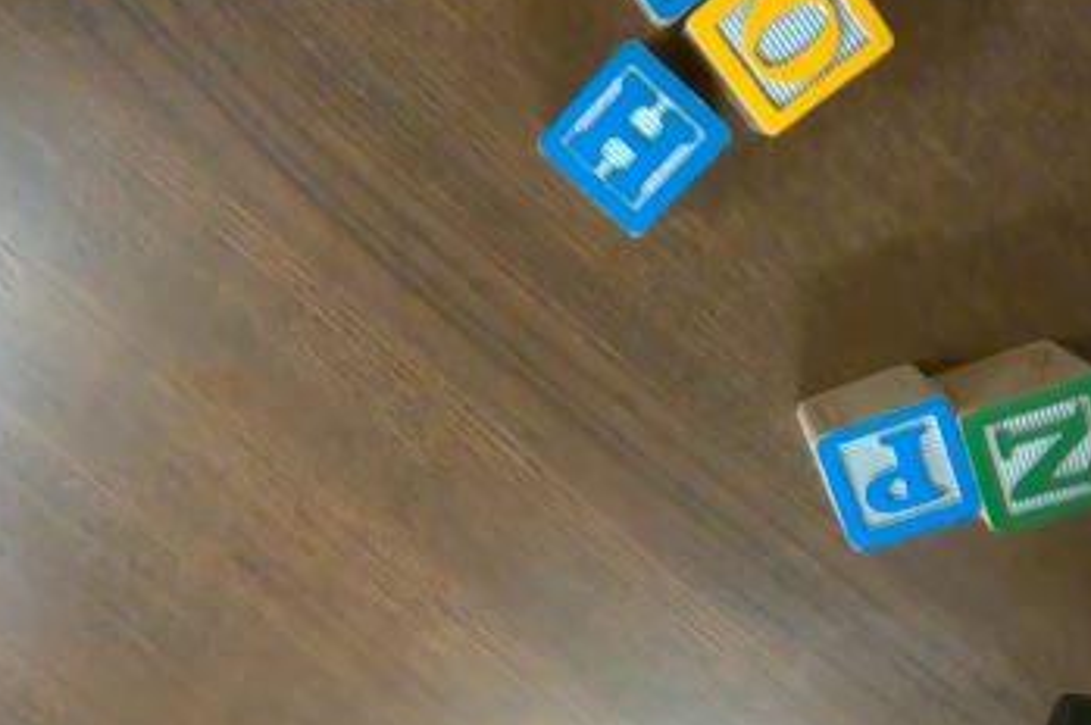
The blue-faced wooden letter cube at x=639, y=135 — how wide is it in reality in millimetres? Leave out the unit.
30
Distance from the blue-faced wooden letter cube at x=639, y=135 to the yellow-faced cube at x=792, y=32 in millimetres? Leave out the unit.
36
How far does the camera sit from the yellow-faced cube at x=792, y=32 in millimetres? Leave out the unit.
205
